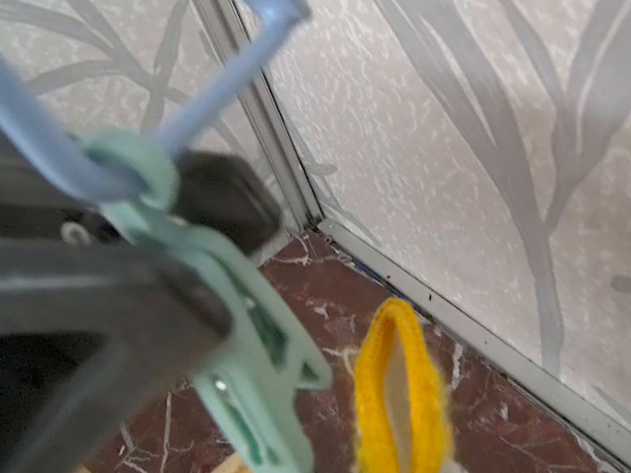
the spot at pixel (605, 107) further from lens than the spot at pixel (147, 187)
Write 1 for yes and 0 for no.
1
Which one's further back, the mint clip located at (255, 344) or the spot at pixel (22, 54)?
spot at pixel (22, 54)
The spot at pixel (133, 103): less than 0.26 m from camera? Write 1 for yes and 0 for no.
0
